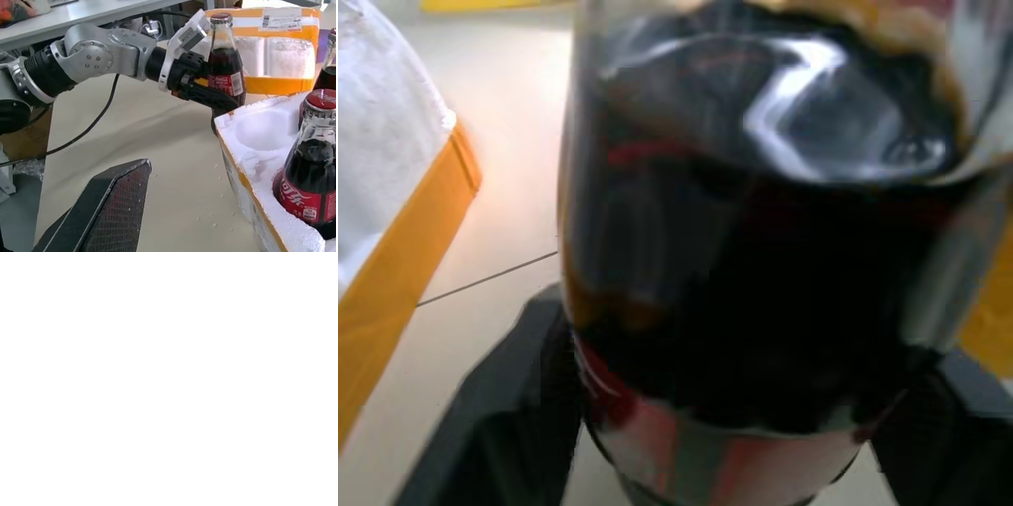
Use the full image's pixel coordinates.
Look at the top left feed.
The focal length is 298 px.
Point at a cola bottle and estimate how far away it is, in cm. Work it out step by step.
Position in the image: (222, 61)
Endpoints: (217, 13), (227, 94)
Span in the image = sqrt((227 - 217)^2 + (94 - 13)^2) = 82 px
Real span: about 10.2 cm
Depth = focal length * real span / span in the image = 298 * 10.2 / 82 = 37.1 cm
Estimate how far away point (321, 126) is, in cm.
19.9
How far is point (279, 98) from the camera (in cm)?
34.2
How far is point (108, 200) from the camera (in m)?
0.069
